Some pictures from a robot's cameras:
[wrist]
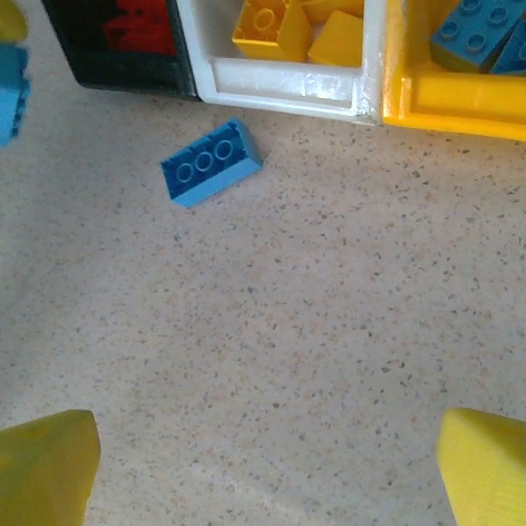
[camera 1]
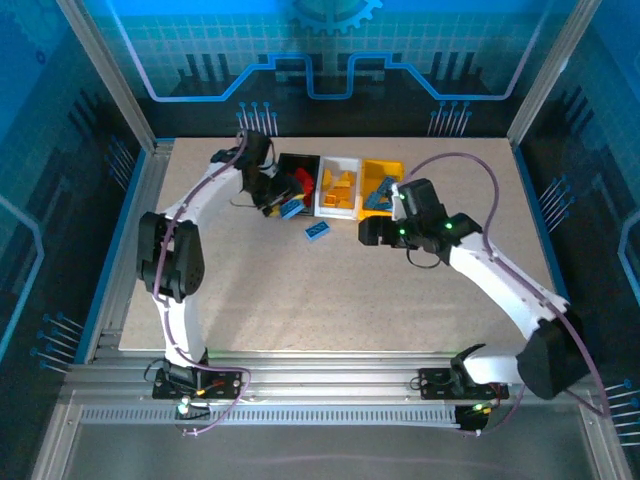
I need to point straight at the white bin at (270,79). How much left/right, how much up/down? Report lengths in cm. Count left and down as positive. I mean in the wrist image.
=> (-0.3, -5.9)
